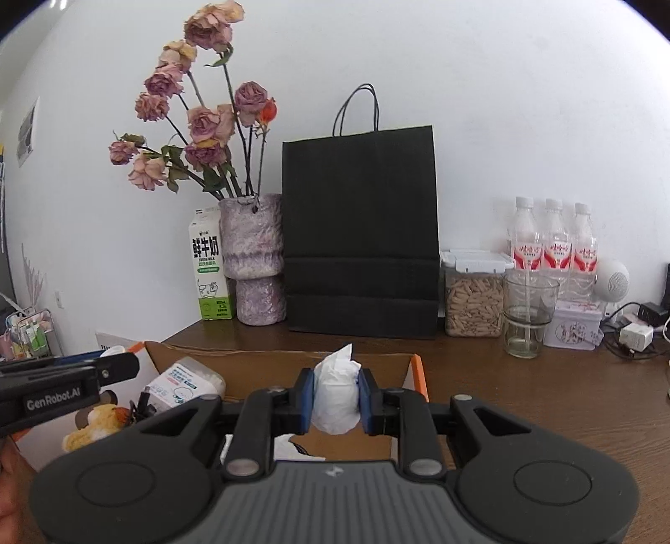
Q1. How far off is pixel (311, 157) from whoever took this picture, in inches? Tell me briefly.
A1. Pixel (311, 157) appears at a camera distance of 18.6 inches.

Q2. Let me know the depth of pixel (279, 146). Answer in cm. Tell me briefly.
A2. Pixel (279, 146) lies at roughly 57.3 centimetres from the camera.

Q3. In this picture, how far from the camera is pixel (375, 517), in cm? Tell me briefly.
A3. The distance between the lens and pixel (375, 517) is 4.2 centimetres.

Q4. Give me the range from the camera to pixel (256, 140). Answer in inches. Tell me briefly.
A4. The depth of pixel (256, 140) is 20.1 inches.

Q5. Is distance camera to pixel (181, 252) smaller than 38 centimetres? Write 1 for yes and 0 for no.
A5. 0

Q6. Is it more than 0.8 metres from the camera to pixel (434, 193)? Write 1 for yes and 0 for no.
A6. 0

